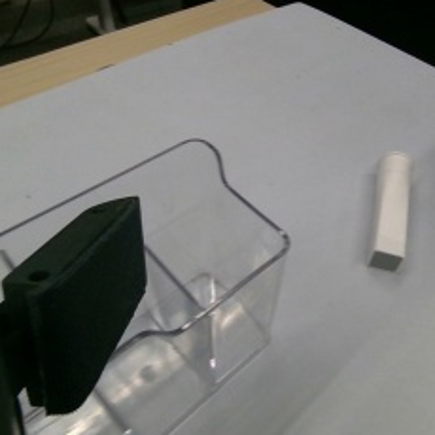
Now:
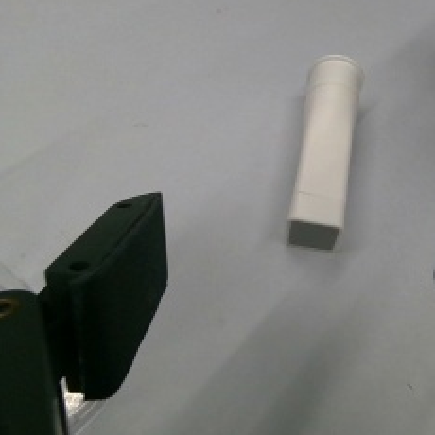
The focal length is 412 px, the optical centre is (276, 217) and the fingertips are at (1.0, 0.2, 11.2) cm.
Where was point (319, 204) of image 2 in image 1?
[390, 242]
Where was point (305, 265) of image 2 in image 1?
[379, 280]
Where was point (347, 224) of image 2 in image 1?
[406, 256]
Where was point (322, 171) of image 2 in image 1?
[391, 222]
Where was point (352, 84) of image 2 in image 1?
[407, 171]
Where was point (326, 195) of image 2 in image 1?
[394, 237]
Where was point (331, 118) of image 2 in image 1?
[396, 191]
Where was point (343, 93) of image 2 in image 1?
[403, 177]
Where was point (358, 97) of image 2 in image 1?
[411, 179]
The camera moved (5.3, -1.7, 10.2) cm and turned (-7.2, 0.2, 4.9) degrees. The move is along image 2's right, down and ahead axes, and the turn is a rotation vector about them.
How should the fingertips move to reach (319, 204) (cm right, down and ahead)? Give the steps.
Match in image 1: (390, 242)
Lens distortion: small
Corrected for the turn = (390, 242) rotated by (7.2, -0.2, -4.9) degrees = (388, 180)
Disparity in x = 388 - 319 = 69 px
Pixels from centre = 388 - 276 = 112 px
Depth = (focal length * move right - pixels from centre * move ahead) / disparity = (412 * 5.3 - 112 * 10.2) / 69 = (2183.6 - 1142.4) / 69 = 1041.2 / 69 = 15.1 cm
Right of the camera = (x - centre x) * depth / focal length = (319 - 276) * 15.1 / 412 = 1.6 cm
Down from the camera = (y - centre y) * depth / focal length = (204 - 217) * 15.1 / 412 = -0.5 cm
From the fingertips = (right, down, depth) - fingertips = (1.6, -0.5, 15.1) - (1.0, 0.2, 11.2) = (0.6, -0.7, 3.9) cm
Between the fingers? no
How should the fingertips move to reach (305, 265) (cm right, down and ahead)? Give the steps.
Match in image 1: (379, 280)
Lens distortion: small
Corrected for the turn = (379, 280) rotated by (7.2, -0.2, -4.9) degrees = (379, 219)
Disparity in x = 379 - 305 = 74 px
Pixels from centre = 379 - 276 = 103 px
Depth = (focal length * move right - pixels from centre * move ahead) / disparity = (412 * 5.3 - 103 * 10.2) / 74 = (2183.6 - 1050.6) / 74 = 1133 / 74 = 15.3 cm
Right of the camera = (x - centre x) * depth / focal length = (305 - 276) * 15.3 / 412 = 1.1 cm
Down from the camera = (y - centre y) * depth / focal length = (265 - 217) * 15.3 / 412 = 1.8 cm
From the fingertips = (right, down, depth) - fingertips = (1.1, 1.8, 15.3) - (1.0, 0.2, 11.2) = (0.1, 1.6, 4.1) cm
Between the fingers? no
